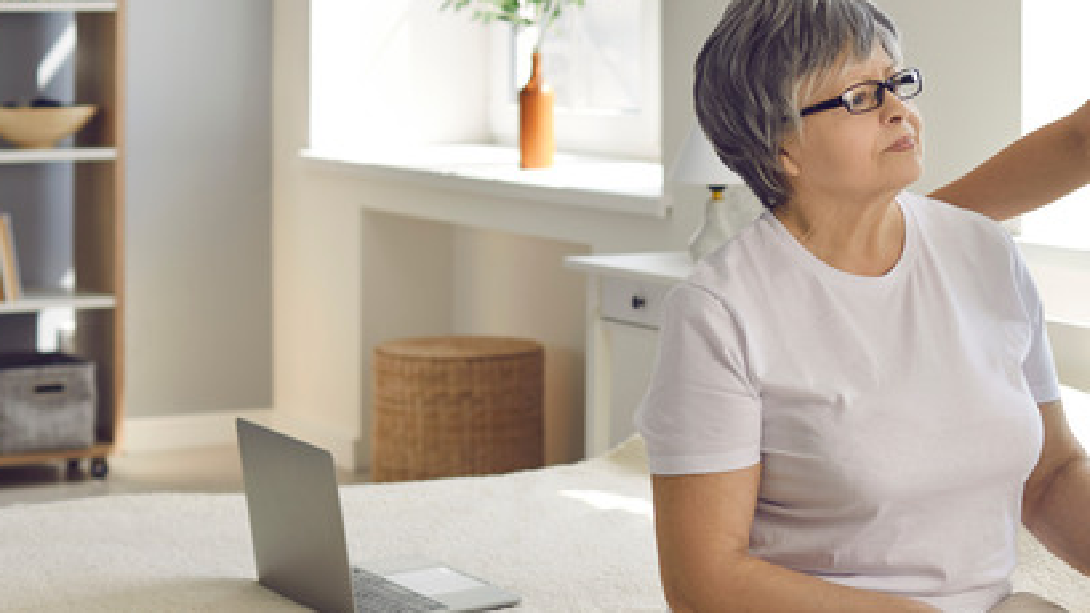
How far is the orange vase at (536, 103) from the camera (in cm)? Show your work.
Endpoints: (535, 51), (537, 170)
Physical span ≈ 27.3 cm
Span in pixels = √((537 − 535)² + (170 − 51)²) = 119 px
Focal length ≈ 2150 px
Distance = focal length × physical span / span in pixels = 2150 × 27.3 / 119 = 493.2 cm
